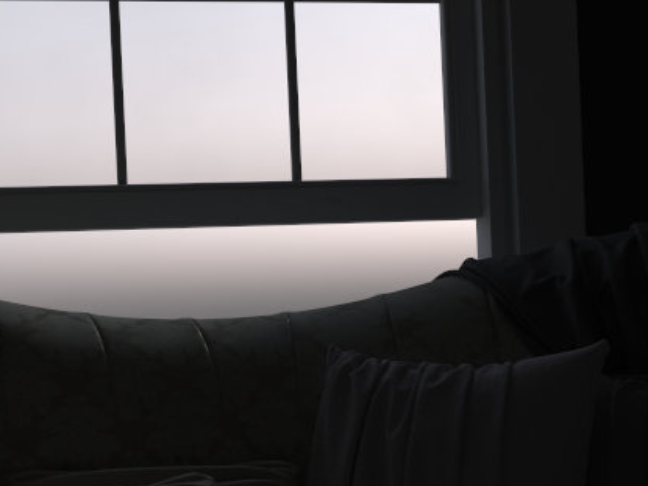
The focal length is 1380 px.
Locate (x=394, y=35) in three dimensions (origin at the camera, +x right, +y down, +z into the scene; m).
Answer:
(0.17, -0.51, 3.50)

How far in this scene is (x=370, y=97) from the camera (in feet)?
11.4

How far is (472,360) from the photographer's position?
2.78m

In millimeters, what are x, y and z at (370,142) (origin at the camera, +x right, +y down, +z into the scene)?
(115, -246, 3468)

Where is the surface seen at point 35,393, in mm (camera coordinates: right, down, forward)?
(-542, 281, 2569)

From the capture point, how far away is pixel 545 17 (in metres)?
3.48

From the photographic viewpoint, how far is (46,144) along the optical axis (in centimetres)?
327

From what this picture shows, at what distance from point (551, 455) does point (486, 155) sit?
1212mm

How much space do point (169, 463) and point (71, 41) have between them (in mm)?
1173

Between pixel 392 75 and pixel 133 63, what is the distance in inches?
25.4

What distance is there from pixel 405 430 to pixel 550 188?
3.90 feet

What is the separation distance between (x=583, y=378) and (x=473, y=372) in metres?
0.20

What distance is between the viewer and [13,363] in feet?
8.48

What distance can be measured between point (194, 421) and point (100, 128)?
947 millimetres

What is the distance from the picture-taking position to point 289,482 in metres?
2.55

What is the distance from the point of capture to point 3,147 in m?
3.24

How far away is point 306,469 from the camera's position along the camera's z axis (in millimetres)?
2655

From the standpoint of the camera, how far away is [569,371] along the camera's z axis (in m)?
2.48
